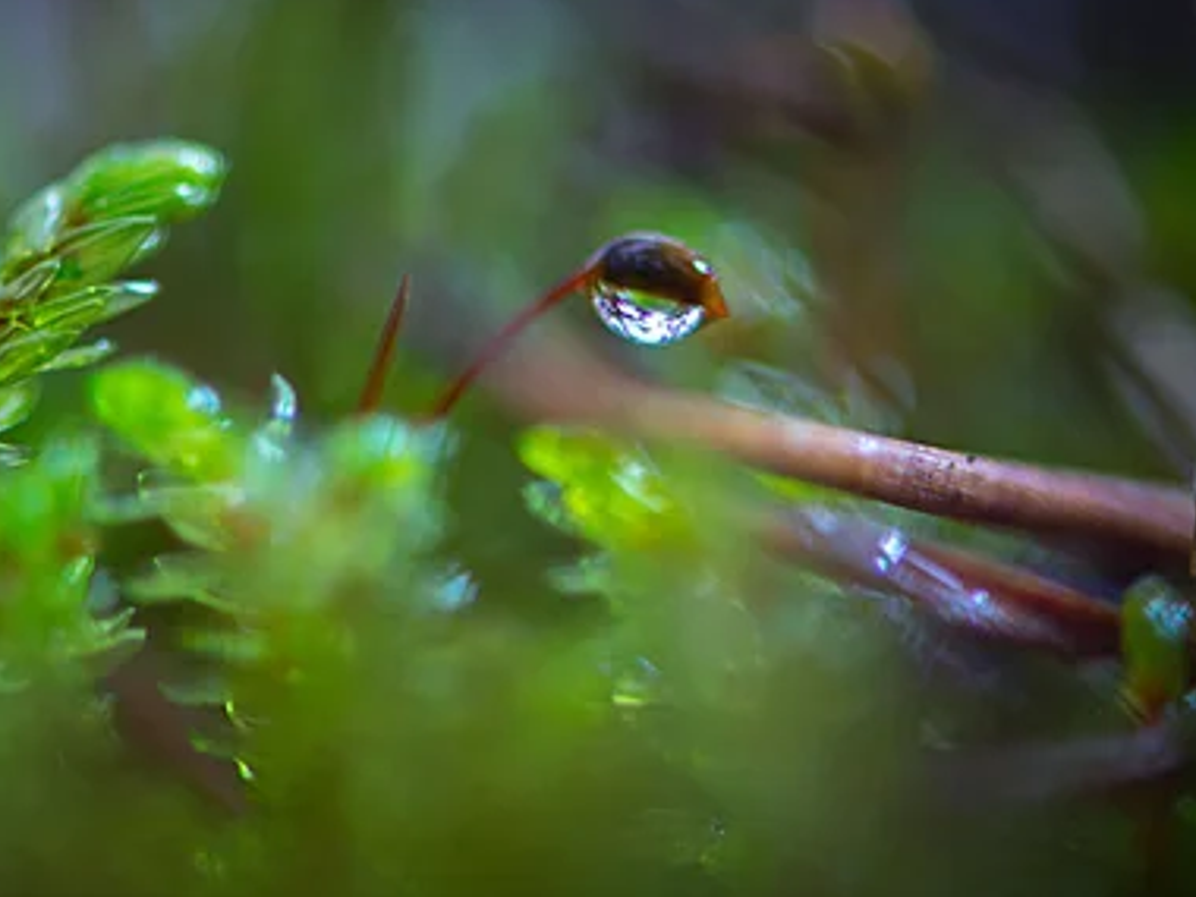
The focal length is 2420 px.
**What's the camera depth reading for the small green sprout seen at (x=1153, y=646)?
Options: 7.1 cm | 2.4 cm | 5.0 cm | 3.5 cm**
5.0 cm

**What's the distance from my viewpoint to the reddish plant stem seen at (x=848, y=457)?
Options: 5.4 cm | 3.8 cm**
5.4 cm

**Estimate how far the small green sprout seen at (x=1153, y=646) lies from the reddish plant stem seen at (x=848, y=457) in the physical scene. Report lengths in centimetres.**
0.8 cm

